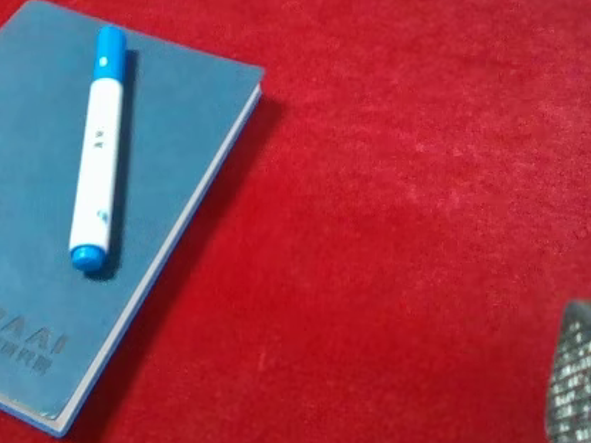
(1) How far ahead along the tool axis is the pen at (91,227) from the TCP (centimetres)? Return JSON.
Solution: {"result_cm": 24.2}
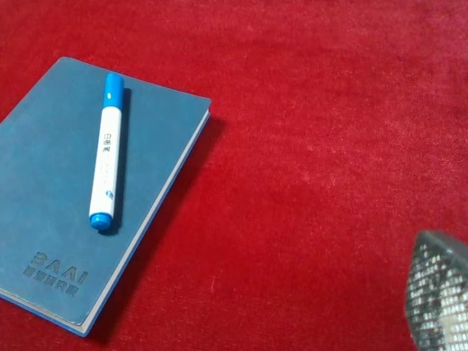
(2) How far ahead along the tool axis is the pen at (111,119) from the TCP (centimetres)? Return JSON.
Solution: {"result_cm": 30.4}
